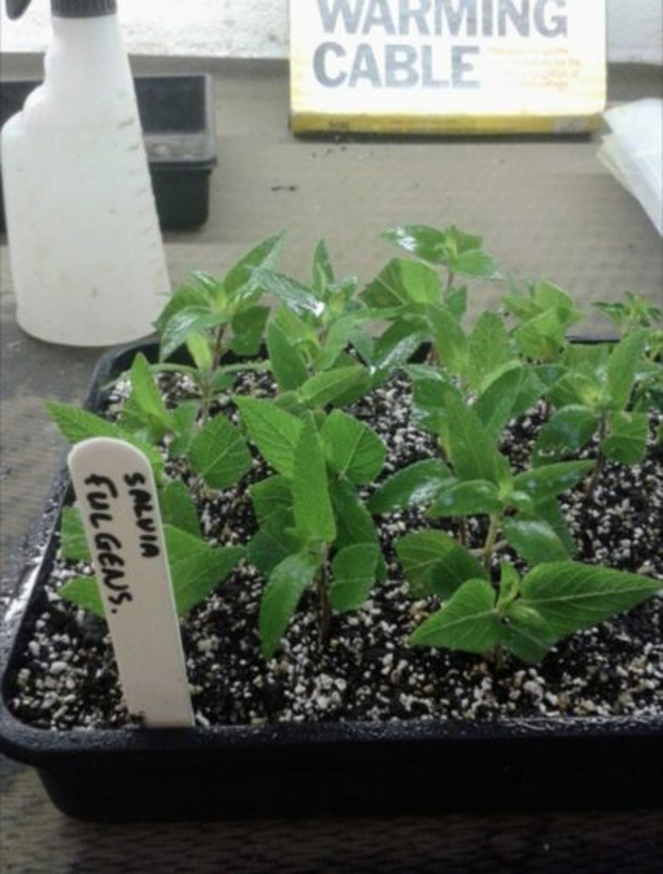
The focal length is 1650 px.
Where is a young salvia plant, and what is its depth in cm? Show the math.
Pixel: (310, 515)
Edges: (310, 412), (322, 642)
Span in pixels = sqrt((322 - 310)^2 + (642 - 412)^2) = 230 px
True span: about 7.8 cm
Depth = focal length * true span / span in pixels = 1650 * 7.8 / 230 = 56.0 cm
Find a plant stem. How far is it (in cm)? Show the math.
Pixel: (598, 464)
Edges: (586, 507), (604, 414)
Span in pixels = sqrt((604 - 586)^2 + (507 - 414)^2) = 95 px
True span: about 3.7 cm
Depth = focal length * true span / span in pixels = 1650 * 3.7 / 95 = 64.3 cm
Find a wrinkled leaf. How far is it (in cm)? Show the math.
Pixel: (312, 488)
Edges: (305, 420), (318, 540)
Span in pixels = sqrt((318 - 305)^2 + (540 - 420)^2) = 121 px
True span: about 3.9 cm
Depth = focal length * true span / span in pixels = 1650 * 3.9 / 121 = 53.2 cm
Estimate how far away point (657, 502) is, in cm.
65.5
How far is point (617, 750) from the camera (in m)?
0.544
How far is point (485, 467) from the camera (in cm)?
54.9
